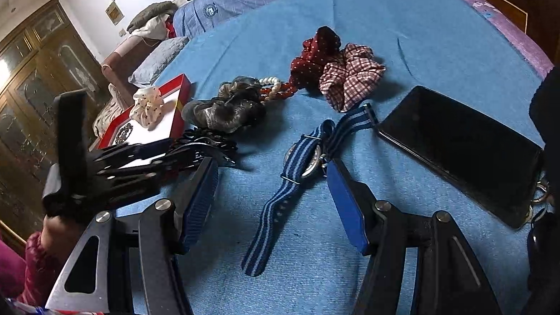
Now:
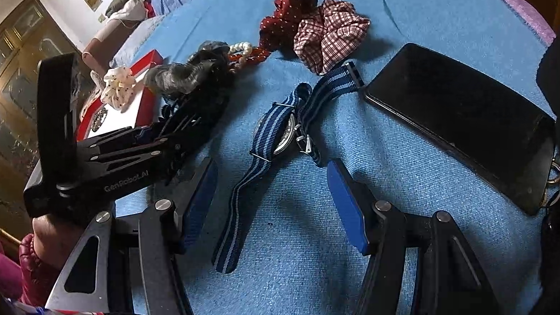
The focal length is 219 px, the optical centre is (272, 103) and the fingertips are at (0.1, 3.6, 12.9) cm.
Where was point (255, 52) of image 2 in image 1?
[284, 87]
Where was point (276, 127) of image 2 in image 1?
[305, 156]
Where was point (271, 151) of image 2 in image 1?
[299, 175]
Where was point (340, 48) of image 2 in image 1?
[359, 90]
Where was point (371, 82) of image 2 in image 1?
[384, 120]
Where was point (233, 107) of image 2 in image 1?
[264, 136]
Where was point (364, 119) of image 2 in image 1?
[376, 151]
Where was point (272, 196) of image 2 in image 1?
[298, 212]
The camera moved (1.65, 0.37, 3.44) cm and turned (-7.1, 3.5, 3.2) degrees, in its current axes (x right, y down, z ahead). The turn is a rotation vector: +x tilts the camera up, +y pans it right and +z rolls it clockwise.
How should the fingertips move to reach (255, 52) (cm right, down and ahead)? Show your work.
In image 1: (284, 87)
Lens distortion: small
Corrected for the turn = (284, 87) rotated by (7.1, -3.5, -3.2) degrees = (269, 59)
Disparity in x = 269 − 255 = 14 px
Pixels from centre = 269 − 272 = -3 px
Depth = (focal length × move right − pixels from centre × move ahead) ÷ disparity = (219 × 1.65 − (-3) × 3.44) ÷ 14 = (361.35 − (-10.32)) ÷ 14 = 371.67 ÷ 14 = 26.5 cm
Right of the camera = (x − centre x) × depth ÷ focal length = (255 − 272) × 26.5 ÷ 219 = -2.1 cm
Down from the camera = (y − centre y) × depth ÷ focal length = (52 − 103) × 26.5 ÷ 219 = -6.2 cm
Offset = (right, down, depth) − fingertips = (-2.1, -6.2, 26.5) − (0.1, 3.6, 12.9) = (-2.2, -9.8, 13.6) cm
Would closing now pinch that exact spot? no
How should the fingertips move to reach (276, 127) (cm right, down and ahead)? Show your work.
In image 1: (305, 156)
Lens distortion: small
Corrected for the turn = (305, 156) rotated by (7.1, -3.5, -3.2) degrees = (293, 126)
Disparity in x = 293 − 276 = 17 px
Pixels from centre = 293 − 272 = 21 px
Depth = (focal length × move right − pixels from centre × move ahead) ÷ disparity = (219 × 1.65 − 21 × 3.44) ÷ 17 = (361.35 − 72.24) ÷ 17 = 289.11 ÷ 17 = 17.0 cm
Right of the camera = (x − centre x) × depth ÷ focal length = (276 − 272) × 17.0 ÷ 219 = 0.3 cm
Down from the camera = (y − centre y) × depth ÷ focal length = (127 − 103) × 17.0 ÷ 219 = 1.9 cm
Offset = (right, down, depth) − fingertips = (0.3, 1.9, 17.0) − (0.1, 3.6, 12.9) = (0.2, -1.7, 4.1) cm
Would closing now pinch that exact spot? no
